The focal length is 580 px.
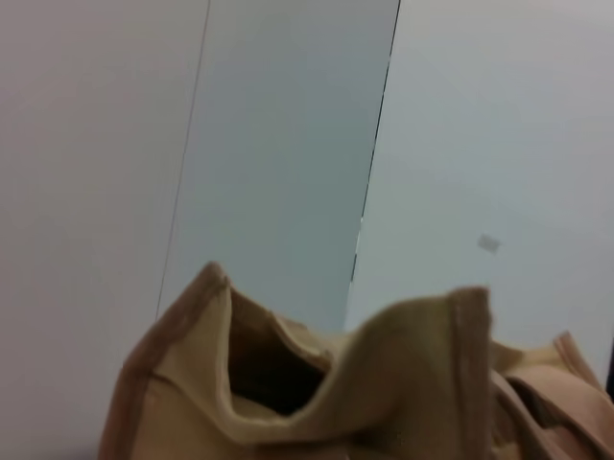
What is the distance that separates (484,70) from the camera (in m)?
0.92

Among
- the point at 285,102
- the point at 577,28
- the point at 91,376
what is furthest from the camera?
the point at 577,28

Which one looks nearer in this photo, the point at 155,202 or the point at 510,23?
the point at 155,202

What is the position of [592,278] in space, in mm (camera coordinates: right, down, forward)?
(462, 73, 936)

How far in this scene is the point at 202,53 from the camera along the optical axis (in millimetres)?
597

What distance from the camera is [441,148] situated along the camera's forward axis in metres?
0.94

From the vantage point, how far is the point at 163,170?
23.13 inches

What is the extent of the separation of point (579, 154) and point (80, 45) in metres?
0.76

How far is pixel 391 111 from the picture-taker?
93.6 cm

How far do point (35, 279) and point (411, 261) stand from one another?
0.62m

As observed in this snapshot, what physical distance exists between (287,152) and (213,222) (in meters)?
0.15

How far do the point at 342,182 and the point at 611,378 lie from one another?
538 millimetres

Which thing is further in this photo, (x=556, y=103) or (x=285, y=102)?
(x=556, y=103)

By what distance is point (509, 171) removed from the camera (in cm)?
93.5

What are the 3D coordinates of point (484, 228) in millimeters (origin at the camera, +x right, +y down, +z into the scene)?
(296, -7, 947)

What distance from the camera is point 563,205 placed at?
36.69 inches

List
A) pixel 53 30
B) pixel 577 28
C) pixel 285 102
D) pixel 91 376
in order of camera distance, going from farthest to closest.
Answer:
pixel 577 28
pixel 285 102
pixel 91 376
pixel 53 30

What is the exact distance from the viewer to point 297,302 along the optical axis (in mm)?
860

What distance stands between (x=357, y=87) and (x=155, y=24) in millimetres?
382

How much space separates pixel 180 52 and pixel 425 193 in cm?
50.7

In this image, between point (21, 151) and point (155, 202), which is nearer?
point (21, 151)

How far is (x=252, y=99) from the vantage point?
672mm

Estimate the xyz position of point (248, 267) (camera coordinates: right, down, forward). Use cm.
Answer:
(-6.6, 4.5, 74.2)
